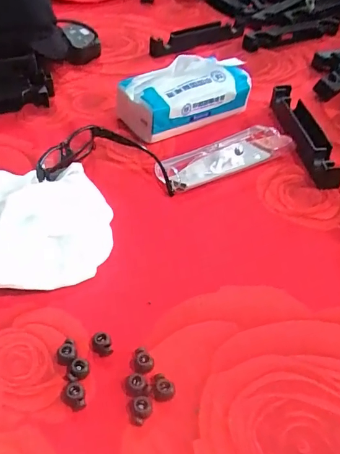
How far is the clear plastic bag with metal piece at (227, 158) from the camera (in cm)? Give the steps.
Edges: (171, 182), (289, 137)
Actual size ≈ 14.8 cm
Apparent size = √((289 - 171)² + (182 - 137)²) = 126 px
Focal length ≈ 410 px
Depth = focal length × actual size / apparent size = 410 × 14.8 / 126 = 48.2 cm
